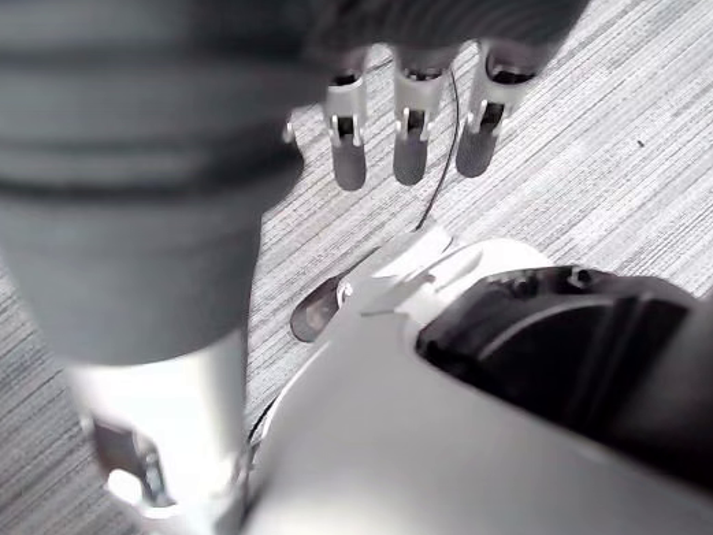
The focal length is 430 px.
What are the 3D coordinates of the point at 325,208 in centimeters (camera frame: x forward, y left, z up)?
(55.2, 4.1, 7.4)

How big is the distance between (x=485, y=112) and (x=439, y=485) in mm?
115

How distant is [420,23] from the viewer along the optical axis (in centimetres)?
7.6

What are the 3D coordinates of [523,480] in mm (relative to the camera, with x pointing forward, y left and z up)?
(78, -30, -39)

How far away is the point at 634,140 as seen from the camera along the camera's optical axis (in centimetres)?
63.5

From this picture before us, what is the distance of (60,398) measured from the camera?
50.7 cm

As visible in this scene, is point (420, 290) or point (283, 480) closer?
point (283, 480)

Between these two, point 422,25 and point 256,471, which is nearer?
point 422,25

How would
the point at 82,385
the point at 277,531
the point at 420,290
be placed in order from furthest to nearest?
the point at 420,290, the point at 277,531, the point at 82,385

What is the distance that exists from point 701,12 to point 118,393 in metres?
0.837

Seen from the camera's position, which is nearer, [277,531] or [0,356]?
[277,531]

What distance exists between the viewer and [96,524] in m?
0.515

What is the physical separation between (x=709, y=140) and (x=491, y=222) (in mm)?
411

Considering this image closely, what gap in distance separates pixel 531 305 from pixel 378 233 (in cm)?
42.3

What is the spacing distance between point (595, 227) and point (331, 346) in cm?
60.8

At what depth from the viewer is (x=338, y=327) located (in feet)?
0.670

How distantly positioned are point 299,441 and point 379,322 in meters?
0.059

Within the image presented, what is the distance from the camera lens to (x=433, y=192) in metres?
0.549

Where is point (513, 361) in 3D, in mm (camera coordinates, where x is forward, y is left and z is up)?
(128, -46, -28)

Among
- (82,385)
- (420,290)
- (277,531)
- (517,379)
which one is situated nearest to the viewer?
(82,385)

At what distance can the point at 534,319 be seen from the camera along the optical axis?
133 mm

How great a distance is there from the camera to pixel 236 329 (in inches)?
2.49

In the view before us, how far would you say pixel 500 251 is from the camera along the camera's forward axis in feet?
0.788
